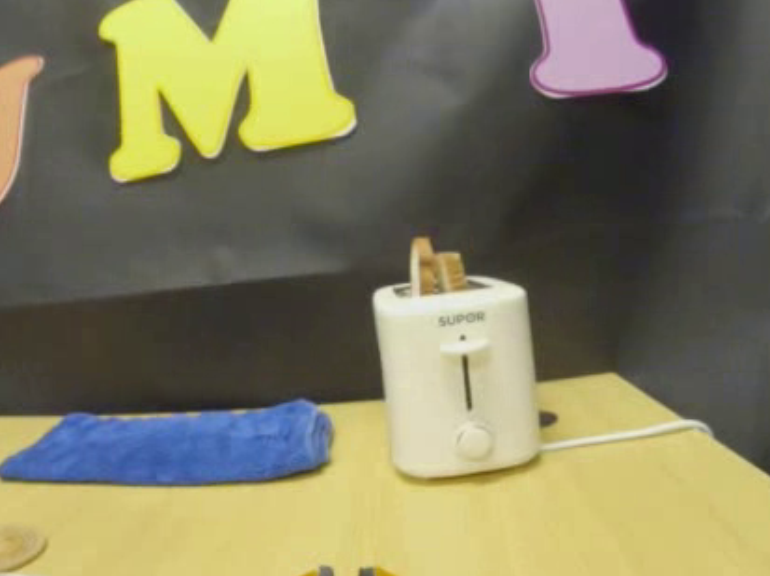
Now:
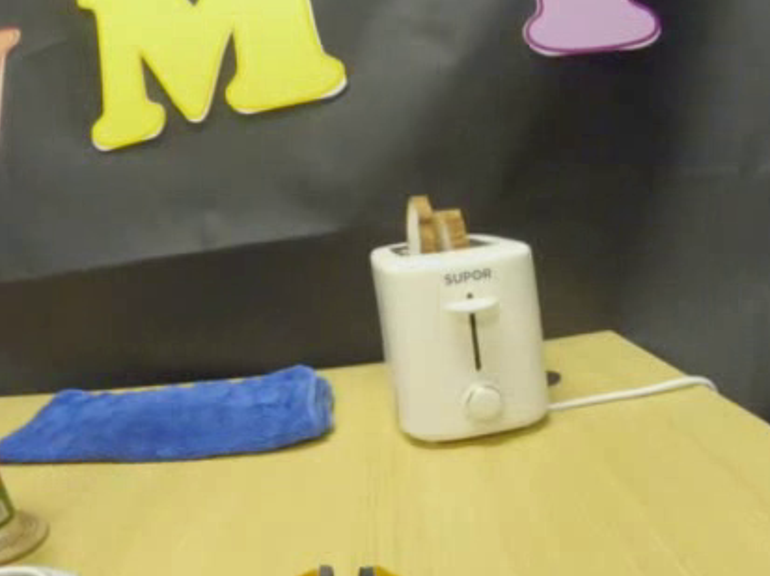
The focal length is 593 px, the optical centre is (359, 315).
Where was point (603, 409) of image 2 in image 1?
[594, 450]
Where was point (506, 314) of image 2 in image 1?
[498, 355]
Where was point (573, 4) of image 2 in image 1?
[580, 45]
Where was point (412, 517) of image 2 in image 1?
[399, 548]
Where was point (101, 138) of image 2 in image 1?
[118, 170]
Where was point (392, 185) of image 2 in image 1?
[398, 226]
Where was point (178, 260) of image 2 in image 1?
[189, 291]
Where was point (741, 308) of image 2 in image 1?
[742, 350]
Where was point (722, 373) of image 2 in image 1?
[719, 417]
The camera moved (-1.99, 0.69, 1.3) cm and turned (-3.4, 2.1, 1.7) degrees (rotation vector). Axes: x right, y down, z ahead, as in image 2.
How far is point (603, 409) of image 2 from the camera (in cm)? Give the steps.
In image 1: (594, 450)
Lens distortion: too large to triangulate
Depth by eye ≈ 47.3 cm
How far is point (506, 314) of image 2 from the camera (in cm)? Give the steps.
In image 1: (498, 355)
Lens distortion: small
With the camera's turn undone = (498, 355) rotated by (3.4, -2.1, -1.7) degrees = (476, 316)
Shift in x = 476 - 506 = -30 px
Pixels from centre = 476 - 359 = 117 px
Depth = (focal length * move right - pixels from centre * move ahead) / shift = (593 * (-1.99) - 117 * 1.3) / (-30) = (-1180.07 - 152.1) / (-30) = -1332.17 / (-30) = 44.4 cm
